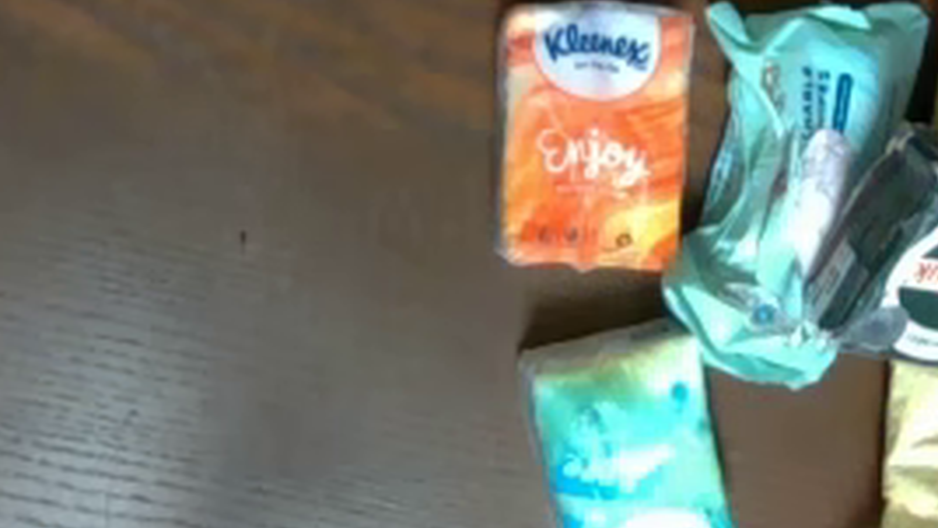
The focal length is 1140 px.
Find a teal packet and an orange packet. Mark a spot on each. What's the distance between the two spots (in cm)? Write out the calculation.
Teal packet: at (827, 61), depth ≈ 32.6 cm
Orange packet: at (593, 50), depth ≈ 31.3 cm
Difference across the image ≈ 6.8 cm
Depth difference = 32.6 - 31.3 = 1.3 cm
Straight-line distance = sqrt(difference across the image^2 + depth difference^2) = sqrt(6.8^2 + 1.3^2) = 6.9 cm
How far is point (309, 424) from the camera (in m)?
0.348
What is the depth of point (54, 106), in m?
0.318
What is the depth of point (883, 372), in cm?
38.2
